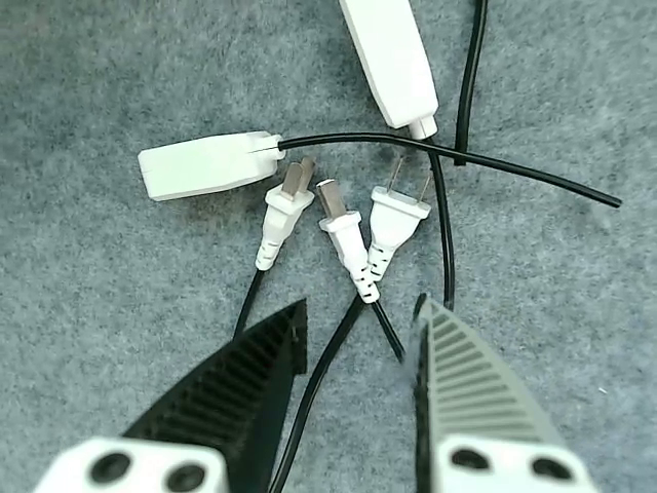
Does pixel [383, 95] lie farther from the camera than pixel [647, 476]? no
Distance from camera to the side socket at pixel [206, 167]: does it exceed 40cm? no
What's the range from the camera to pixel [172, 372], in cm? about 24.1cm
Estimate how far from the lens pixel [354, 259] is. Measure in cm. about 18.5cm
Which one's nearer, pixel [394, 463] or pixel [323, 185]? pixel [323, 185]
